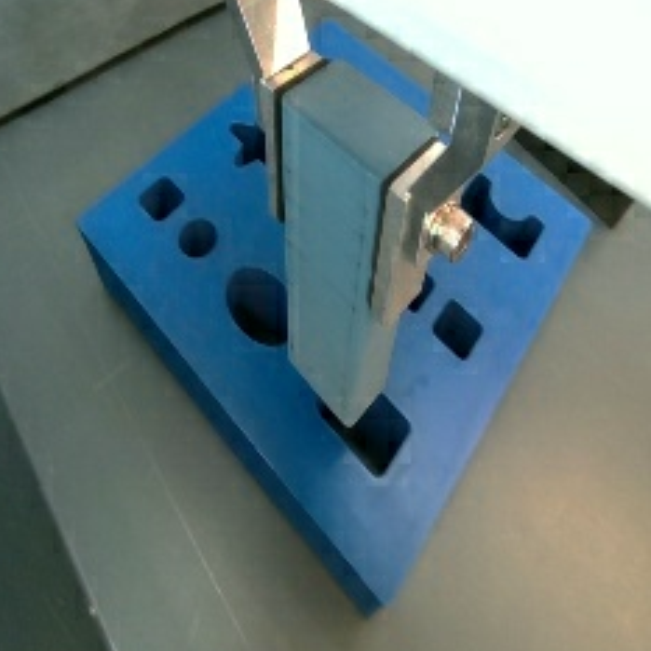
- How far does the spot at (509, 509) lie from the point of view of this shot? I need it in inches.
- 10.0 in
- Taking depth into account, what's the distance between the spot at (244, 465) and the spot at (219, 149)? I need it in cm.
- 14.9 cm
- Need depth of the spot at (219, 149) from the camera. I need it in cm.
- 27.8 cm
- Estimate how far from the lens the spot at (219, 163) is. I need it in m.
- 0.273 m
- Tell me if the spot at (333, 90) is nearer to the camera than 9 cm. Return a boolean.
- false
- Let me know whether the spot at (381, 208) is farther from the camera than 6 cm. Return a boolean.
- true
